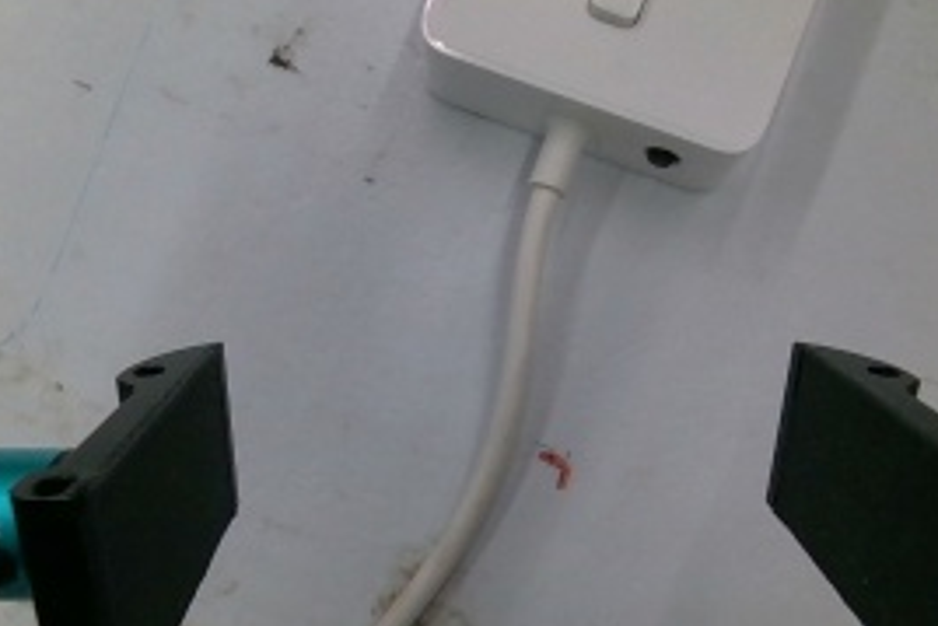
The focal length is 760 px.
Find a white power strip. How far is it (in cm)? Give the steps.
Location: (635, 47)
Endpoints: (432, 75), (785, 75)
Size in pixels = 785 - 432 = 353 px
Real size ≈ 8.4 cm
Distance from the camera = focal length · real size / size in pixels = 760 · 8.4 / 353 = 18.1 cm
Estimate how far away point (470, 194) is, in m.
0.207
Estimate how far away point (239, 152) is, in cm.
21.2
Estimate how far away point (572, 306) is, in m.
0.204
